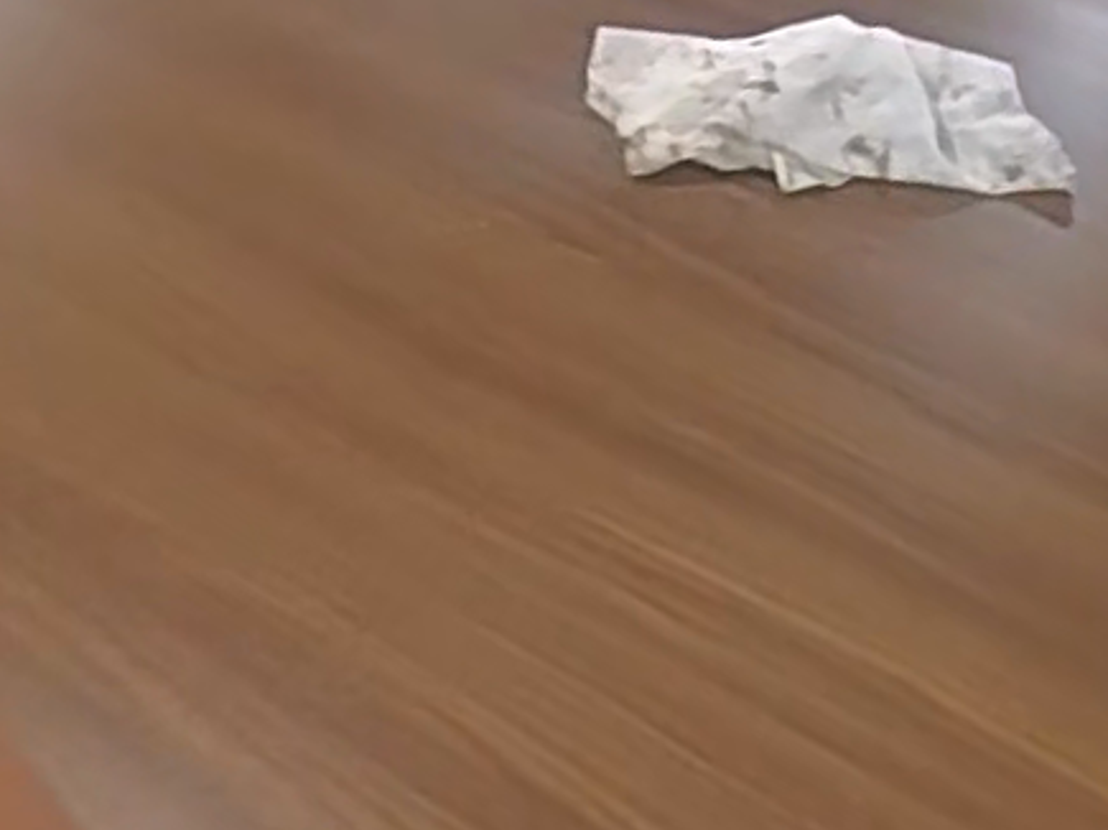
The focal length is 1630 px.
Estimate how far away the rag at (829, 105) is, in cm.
83.1
